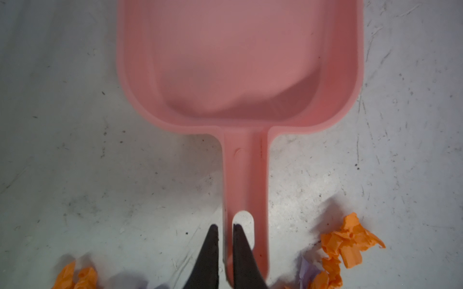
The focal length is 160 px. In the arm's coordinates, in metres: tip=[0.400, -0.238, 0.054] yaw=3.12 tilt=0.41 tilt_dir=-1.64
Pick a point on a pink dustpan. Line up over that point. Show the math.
Pink dustpan: at (238, 63)
Going straight down, the gripper lands at: (225, 237)
Error right in the image: about 0.010 m
Error up in the image: about 0.103 m
Image right, in the arm's axes = (cos(yaw), sin(yaw)) = (cos(3.12), sin(3.12)) = (-1.000, 0.022)
Image up, in the arm's axes = (-sin(yaw), cos(yaw)) = (-0.022, -1.000)
Move = error right * image right + error up * image up = 0.010 * (-1.000, 0.022) + 0.103 * (-0.022, -1.000) = (-0.012, -0.103) m
Goal = tip + move = (0.400, -0.238) + (-0.012, -0.103) = (0.388, -0.341) m
Length of the move = sqrt((-0.012)^2 + (-0.103)^2) = 0.104 m
Lined up before the move (within 0.02 m)? 0.104 >= 0.02, so no
